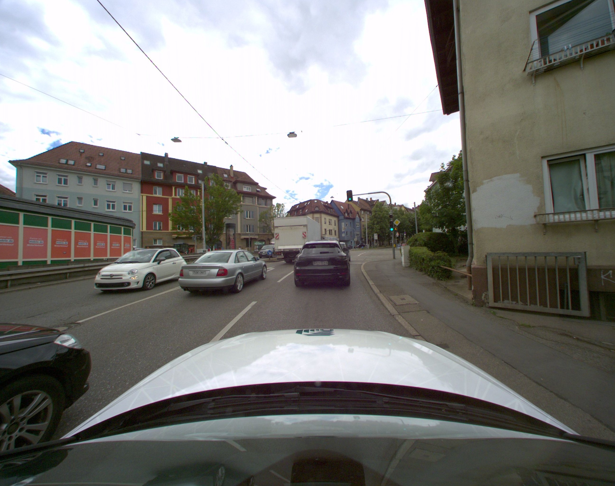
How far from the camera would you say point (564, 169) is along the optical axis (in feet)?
14.7

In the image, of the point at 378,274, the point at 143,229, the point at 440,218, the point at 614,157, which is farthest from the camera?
the point at 143,229

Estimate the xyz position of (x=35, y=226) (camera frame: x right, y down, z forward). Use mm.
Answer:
(-13606, -724, 11353)

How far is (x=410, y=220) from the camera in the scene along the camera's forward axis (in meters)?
78.0

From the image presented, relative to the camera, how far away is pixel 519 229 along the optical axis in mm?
4695

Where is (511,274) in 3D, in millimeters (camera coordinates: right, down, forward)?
(4045, 660, 4655)

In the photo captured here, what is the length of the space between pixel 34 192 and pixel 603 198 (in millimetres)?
55196

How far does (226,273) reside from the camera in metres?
6.74

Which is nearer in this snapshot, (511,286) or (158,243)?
(511,286)

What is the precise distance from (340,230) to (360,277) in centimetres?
6815

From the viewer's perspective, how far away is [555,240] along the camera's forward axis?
14.5 ft

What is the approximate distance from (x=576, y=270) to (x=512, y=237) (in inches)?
41.4

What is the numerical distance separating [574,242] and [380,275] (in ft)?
19.4

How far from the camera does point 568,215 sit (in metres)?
4.29

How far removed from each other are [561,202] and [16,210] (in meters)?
19.4

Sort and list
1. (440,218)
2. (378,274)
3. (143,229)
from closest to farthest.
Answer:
(378,274)
(440,218)
(143,229)

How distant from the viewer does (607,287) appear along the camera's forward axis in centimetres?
396

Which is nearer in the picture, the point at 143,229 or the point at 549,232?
the point at 549,232

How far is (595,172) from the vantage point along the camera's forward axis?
4235 millimetres

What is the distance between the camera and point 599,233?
4094 mm

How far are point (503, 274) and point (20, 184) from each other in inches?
2150

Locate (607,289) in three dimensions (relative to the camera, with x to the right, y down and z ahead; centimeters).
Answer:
(508, 81, 396)

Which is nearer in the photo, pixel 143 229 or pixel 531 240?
pixel 531 240
